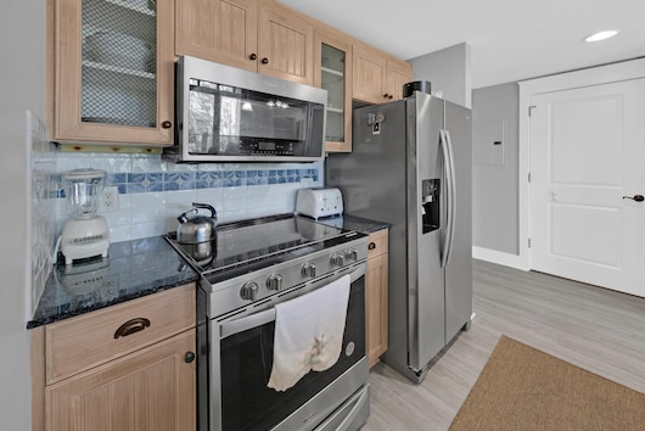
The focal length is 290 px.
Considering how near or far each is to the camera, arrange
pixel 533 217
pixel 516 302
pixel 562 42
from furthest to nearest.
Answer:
pixel 533 217
pixel 516 302
pixel 562 42

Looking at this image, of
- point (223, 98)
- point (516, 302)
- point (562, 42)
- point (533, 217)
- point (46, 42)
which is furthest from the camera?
point (533, 217)

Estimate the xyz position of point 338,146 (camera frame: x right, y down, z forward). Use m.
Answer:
(0.12, -0.51, 2.10)

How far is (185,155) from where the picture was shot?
1358mm

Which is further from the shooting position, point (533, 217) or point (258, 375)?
point (533, 217)

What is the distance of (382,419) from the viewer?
65.3 inches

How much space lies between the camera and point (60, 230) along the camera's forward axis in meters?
1.39

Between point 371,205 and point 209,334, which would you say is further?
point 371,205

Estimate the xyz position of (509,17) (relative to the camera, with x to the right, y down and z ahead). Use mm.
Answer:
(1339, -1419, 1982)

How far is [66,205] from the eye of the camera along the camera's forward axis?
1.37 metres

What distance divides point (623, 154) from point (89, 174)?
449 centimetres

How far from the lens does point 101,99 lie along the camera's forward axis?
122cm

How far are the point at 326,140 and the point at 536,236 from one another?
3.21 meters

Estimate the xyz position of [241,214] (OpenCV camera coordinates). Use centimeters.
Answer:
(-55, -1, 199)

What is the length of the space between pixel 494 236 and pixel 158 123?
13.7 feet

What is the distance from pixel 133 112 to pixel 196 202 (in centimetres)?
61

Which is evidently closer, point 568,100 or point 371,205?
point 371,205

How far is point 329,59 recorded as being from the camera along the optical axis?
2035 mm

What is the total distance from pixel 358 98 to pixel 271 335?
1.77m

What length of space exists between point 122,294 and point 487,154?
4.32m

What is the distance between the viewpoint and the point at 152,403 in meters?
1.05

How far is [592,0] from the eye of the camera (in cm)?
176

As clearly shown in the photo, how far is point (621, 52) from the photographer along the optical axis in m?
2.63
